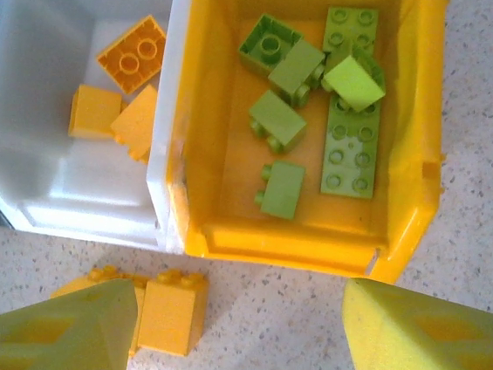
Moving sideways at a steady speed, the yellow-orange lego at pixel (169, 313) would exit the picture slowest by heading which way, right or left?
right
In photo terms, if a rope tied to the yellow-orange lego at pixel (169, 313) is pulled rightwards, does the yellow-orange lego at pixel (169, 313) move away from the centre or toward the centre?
toward the centre
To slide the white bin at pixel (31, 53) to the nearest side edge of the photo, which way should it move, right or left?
left
